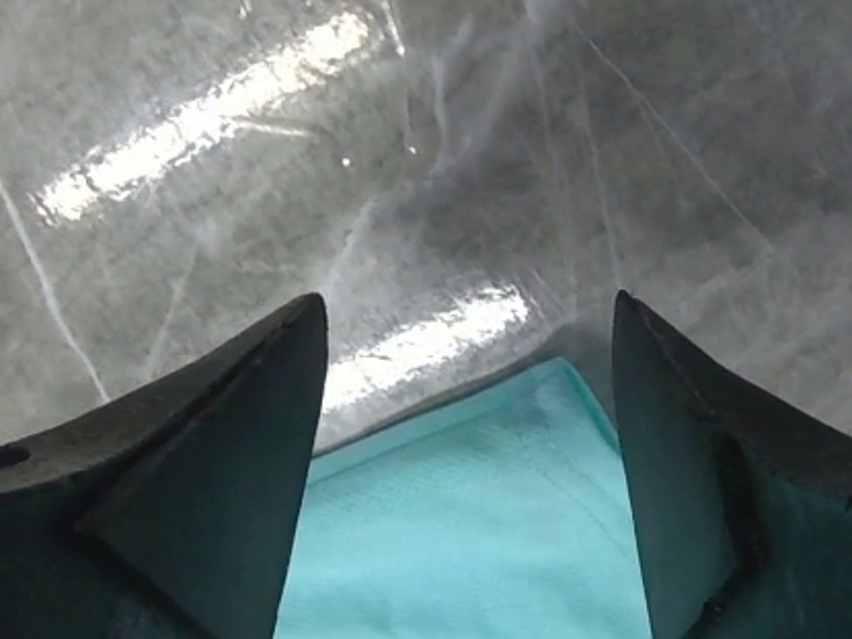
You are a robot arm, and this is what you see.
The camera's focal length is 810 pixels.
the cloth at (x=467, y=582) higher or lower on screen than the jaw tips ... Lower.
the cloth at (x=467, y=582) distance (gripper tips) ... 9 centimeters.
